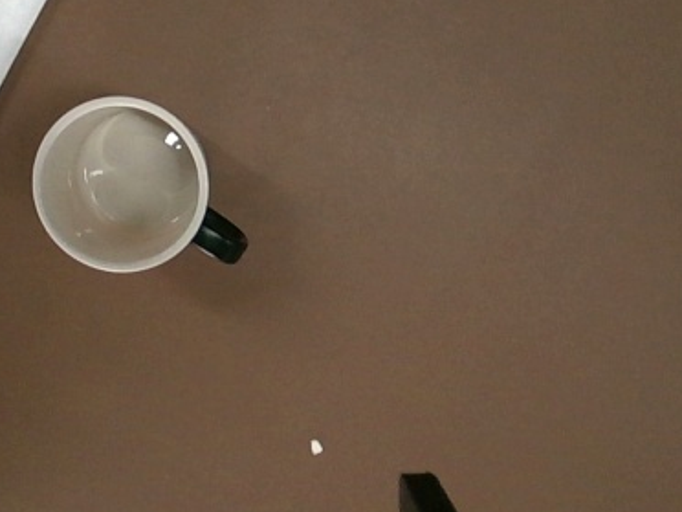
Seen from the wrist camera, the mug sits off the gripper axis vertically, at 0.057 metres up.
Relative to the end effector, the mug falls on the left.
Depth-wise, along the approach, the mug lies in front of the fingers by 0.309 metres.
